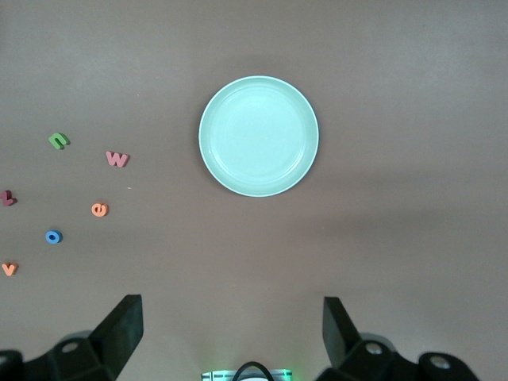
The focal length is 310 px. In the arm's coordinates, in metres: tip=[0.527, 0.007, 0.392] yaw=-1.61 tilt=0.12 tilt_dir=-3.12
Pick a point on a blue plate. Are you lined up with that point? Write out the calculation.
Blue plate: at (258, 127)
Spot straight below the gripper: (245, 173)
Error right in the picture ≈ 0.023 m
Error up in the picture ≈ 0.080 m
Picture right, in the arm's axes = (cos(yaw), sin(yaw)) = (cos(-1.61), sin(-1.61)) = (-0.039, -0.999)
Picture up, in the arm's axes = (-sin(yaw), cos(yaw)) = (0.999, -0.039)
Move = error right × picture right + error up × picture up = 0.023 × (-0.039, -0.999) + 0.080 × (0.999, -0.039) = (0.079, -0.026) m
Goal = tip + move = (0.527, 0.007) + (0.079, -0.026) = (0.606, -0.019) m
Distance to move = √(0.079² + (-0.026)²) = 0.083 m
Lined up (within 0.02 m)? 0.083 ≥ 0.02, so no
